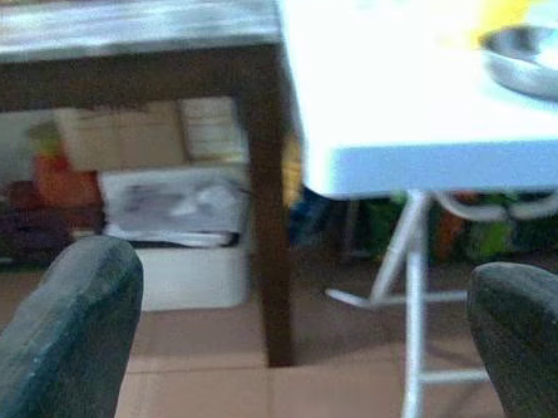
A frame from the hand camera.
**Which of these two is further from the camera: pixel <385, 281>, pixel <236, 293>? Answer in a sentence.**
When pixel <385, 281> and pixel <236, 293> are compared by camera distance, the farther is pixel <236, 293>.

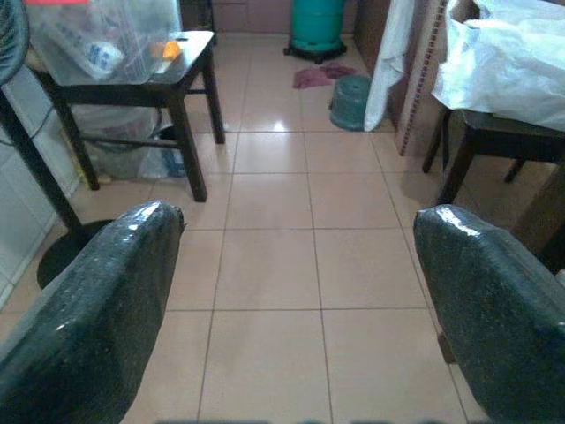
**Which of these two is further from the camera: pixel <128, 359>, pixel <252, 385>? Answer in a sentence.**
When pixel <128, 359> and pixel <252, 385> are compared by camera distance, the farther is pixel <252, 385>.

